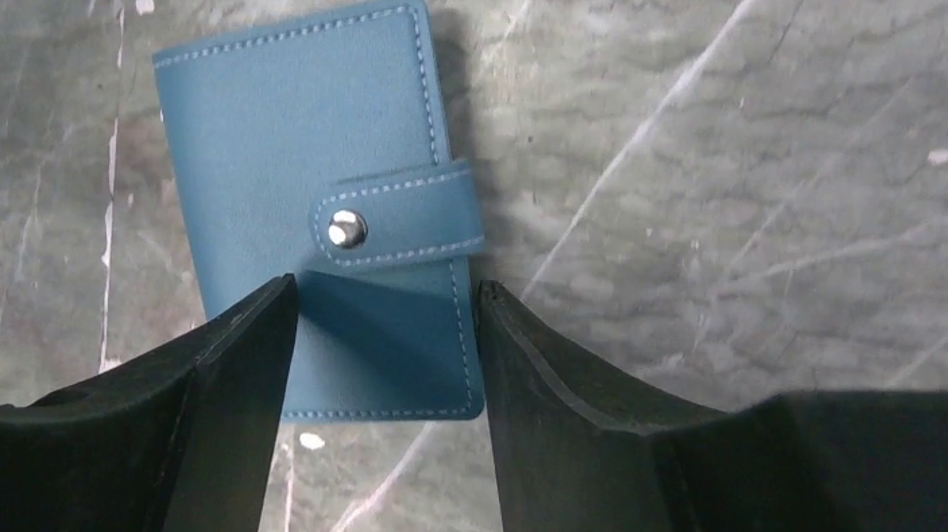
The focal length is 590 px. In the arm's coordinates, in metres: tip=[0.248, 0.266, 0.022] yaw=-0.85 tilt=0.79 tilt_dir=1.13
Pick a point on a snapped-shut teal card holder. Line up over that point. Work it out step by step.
Snapped-shut teal card holder: at (327, 190)
Going straight down, the gripper lands at: (384, 291)
Error right in the picture ≈ -0.012 m
Error up in the picture ≈ 0.025 m
Picture right, in the arm's axes = (cos(yaw), sin(yaw)) = (cos(-0.85), sin(-0.85)) = (0.660, -0.751)
Picture up, in the arm's axes = (-sin(yaw), cos(yaw)) = (0.751, 0.660)
Move = error right × picture right + error up × picture up = -0.012 × (0.660, -0.751) + 0.025 × (0.751, 0.660) = (0.011, 0.026) m
Target = tip + move = (0.248, 0.266) + (0.011, 0.026) = (0.259, 0.292) m
Distance to move = √(0.011² + 0.026²) = 0.028 m
Lined up to begin with (within 0.02 m)? 0.028 ≥ 0.02, so no
